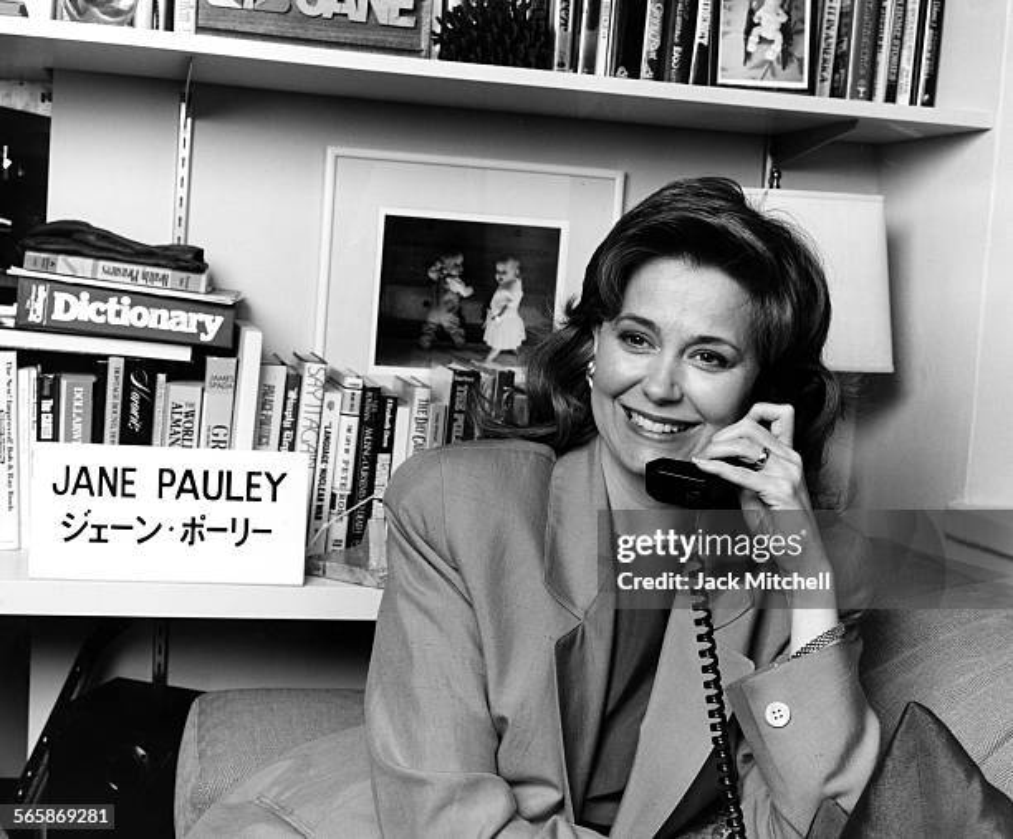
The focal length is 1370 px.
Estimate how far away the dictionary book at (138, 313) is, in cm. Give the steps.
Edges: (16, 301), (236, 328)
Actual size: about 28.5 cm
Size in the image = sqrt((236 - 16)^2 + (328 - 301)^2) = 222 px
Depth = focal length * actual size / size in the image = 1370 * 28.5 / 222 = 175.9 cm
